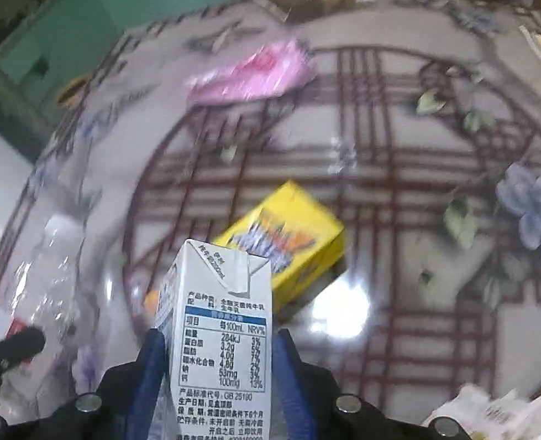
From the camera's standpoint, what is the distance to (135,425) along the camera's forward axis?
0.215 ft

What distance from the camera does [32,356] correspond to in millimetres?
156

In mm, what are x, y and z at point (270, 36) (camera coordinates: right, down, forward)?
(9, -258, 430)

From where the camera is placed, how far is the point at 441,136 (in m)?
0.279

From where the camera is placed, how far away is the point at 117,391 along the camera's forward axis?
0.073m

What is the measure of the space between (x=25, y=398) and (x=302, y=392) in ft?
0.610

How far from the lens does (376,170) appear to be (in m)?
0.274

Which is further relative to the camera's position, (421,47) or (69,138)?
(69,138)

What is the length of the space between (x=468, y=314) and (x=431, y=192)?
10.0 centimetres

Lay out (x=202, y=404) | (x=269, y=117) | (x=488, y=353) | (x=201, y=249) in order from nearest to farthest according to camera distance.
(x=202, y=404) < (x=201, y=249) < (x=488, y=353) < (x=269, y=117)

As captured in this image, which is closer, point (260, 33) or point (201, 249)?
point (201, 249)

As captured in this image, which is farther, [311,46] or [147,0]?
[147,0]

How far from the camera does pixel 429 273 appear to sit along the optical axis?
0.221 metres

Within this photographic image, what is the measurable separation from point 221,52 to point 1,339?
0.432 m

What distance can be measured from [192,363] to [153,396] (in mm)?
18

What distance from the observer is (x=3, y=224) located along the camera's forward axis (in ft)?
4.641

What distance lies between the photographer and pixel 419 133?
0.285 m

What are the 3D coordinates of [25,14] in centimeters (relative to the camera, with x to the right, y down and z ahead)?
(-157.1, -149.5, 156.1)

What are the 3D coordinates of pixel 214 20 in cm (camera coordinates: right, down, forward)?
(-8.1, -34.6, 50.7)

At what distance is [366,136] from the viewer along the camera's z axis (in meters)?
0.296

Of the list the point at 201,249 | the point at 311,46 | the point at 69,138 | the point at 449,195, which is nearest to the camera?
the point at 201,249

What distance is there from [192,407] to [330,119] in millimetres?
285

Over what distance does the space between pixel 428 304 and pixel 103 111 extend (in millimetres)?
469
